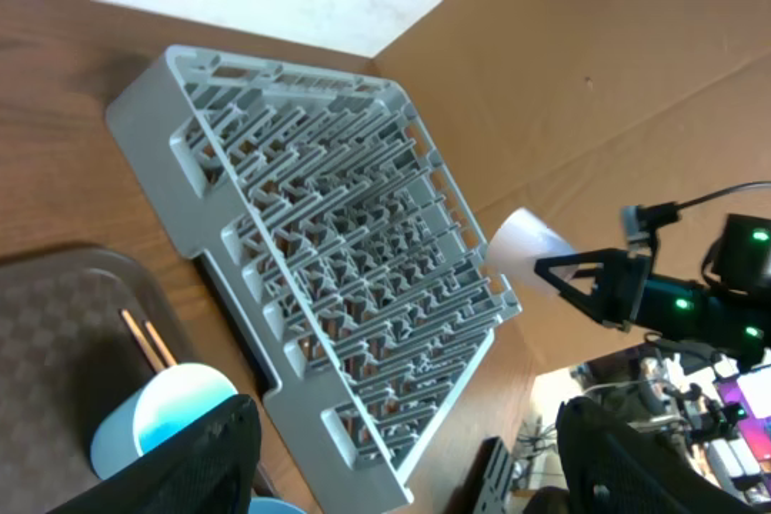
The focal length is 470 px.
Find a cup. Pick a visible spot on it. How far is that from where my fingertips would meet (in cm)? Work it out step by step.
Where the fingertips would meet: at (408, 422), depth: about 9.5 cm
Cup: at (189, 387), depth: about 31.9 cm
Ahead = object depth - fingertip depth = 31.9 - 9.5 = 22.4 cm
Right of the fingertips: about -15.4 cm
Down from the fingertips: about 5.6 cm
Total distance = sqrt(ahead^2 + right^2 + down^2) = sqrt(22.4^2 + (-15.4)^2 + 5.6^2) = 27.8 cm
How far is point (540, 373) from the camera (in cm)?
106.5
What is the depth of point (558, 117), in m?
0.910
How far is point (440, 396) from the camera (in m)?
0.657
